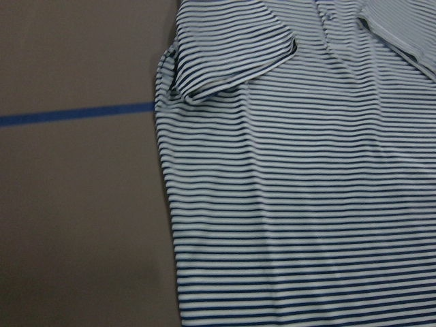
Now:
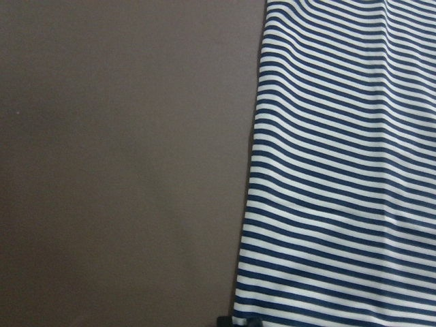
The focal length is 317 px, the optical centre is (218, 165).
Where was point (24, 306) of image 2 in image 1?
out of view
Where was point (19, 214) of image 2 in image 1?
out of view
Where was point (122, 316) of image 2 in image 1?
out of view
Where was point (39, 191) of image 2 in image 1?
out of view
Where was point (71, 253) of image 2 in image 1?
out of view
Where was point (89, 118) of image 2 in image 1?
out of view
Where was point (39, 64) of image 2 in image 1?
out of view
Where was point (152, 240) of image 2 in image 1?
out of view
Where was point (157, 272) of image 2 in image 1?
out of view
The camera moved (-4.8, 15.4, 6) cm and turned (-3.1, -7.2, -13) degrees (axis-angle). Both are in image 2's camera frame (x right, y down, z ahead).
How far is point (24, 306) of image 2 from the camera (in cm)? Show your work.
Same point in image 1: out of view, so can't triangulate
Estimated depth ≈ 14.2 cm
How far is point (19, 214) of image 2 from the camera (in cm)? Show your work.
Same point in image 1: out of view, so can't triangulate
Estimated depth ≈ 15.1 cm
